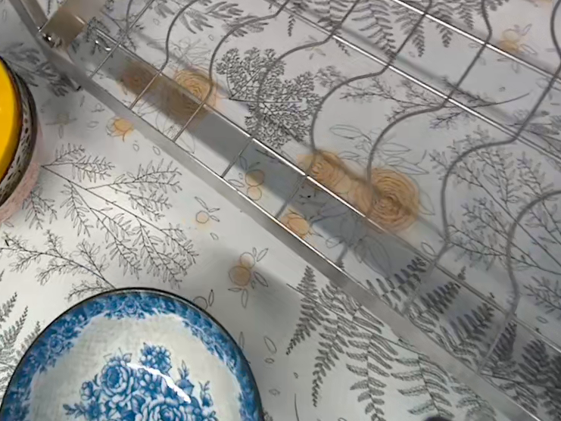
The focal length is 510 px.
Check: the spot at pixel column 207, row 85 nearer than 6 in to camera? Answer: No.
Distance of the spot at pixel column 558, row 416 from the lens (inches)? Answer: Estimated at 12.1 in.
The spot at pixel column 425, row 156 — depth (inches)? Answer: The camera is 13.7 in from the spot at pixel column 425, row 156.
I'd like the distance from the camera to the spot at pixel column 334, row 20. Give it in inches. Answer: 14.9 in.
